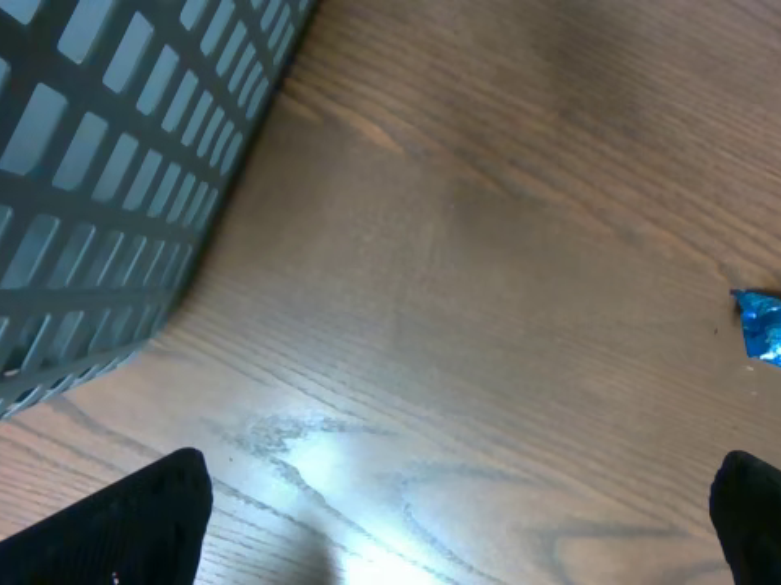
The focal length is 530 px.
> How far in the gripper's pointing direction does the grey basket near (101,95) lie beyond the fingertips? I need it in inches.
~5 inches.
> From the wrist cam's point of view, where is the grey basket relative to the gripper's aim, horizontally and vertically? I need it in inches.
Left 5 inches and up 2 inches.
